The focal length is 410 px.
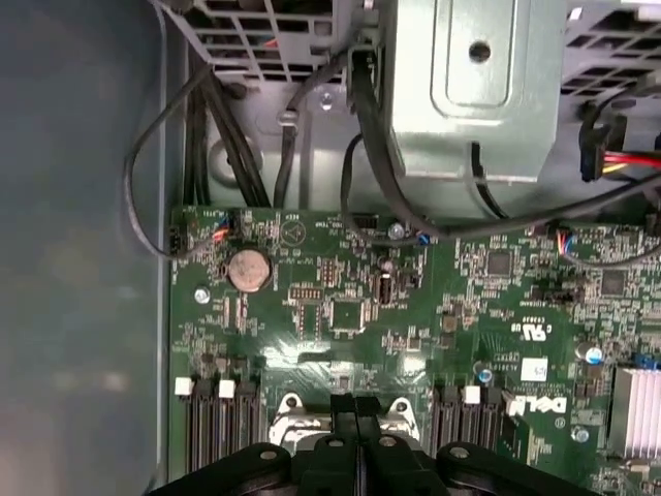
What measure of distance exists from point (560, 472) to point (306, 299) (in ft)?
0.53

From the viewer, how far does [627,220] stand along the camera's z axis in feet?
0.69

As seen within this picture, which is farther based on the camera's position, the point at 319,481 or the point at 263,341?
the point at 263,341

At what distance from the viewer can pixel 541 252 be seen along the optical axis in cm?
20.2

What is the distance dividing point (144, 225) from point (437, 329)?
0.480 feet

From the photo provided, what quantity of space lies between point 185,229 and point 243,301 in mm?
45

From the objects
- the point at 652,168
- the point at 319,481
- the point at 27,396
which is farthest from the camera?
the point at 652,168

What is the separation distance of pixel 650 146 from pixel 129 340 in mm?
268

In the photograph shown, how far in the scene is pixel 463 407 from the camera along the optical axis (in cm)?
19.7

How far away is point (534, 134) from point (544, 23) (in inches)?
1.24

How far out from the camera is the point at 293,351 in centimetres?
20.5

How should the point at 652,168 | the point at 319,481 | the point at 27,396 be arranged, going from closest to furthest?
the point at 319,481
the point at 27,396
the point at 652,168

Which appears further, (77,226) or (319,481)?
(77,226)

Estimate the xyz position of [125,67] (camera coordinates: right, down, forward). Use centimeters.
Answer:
(-7.8, -7.1, 15.4)

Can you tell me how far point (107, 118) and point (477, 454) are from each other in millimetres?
160

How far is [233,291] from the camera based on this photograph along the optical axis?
0.20 metres

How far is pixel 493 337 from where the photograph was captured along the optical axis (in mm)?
205

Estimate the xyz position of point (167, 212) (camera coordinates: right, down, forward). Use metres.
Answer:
(-0.078, -0.020, 0.196)

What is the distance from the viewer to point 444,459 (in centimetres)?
10.6

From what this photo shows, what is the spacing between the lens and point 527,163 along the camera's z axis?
11.8cm

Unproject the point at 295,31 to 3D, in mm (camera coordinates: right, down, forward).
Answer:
(-12, -80, 146)

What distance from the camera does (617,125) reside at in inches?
6.17

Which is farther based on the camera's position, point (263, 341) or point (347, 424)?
point (263, 341)
